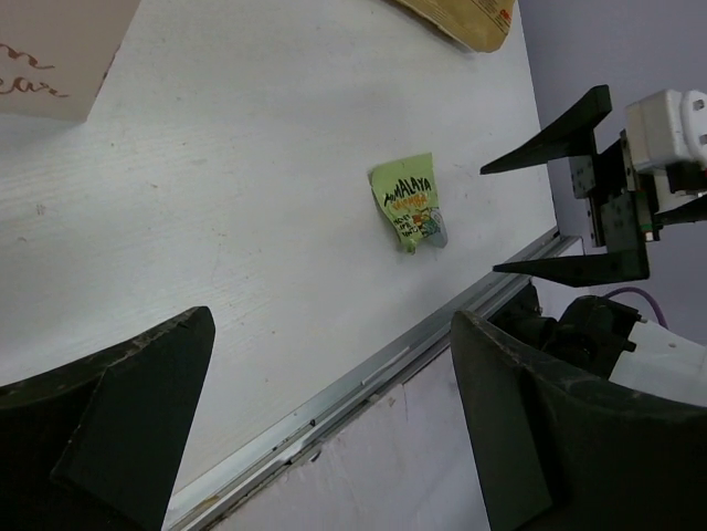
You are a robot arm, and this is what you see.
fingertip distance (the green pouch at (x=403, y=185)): 31.9 cm
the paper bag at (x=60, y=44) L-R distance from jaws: 12.0 cm left
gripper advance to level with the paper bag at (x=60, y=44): 11.1 cm
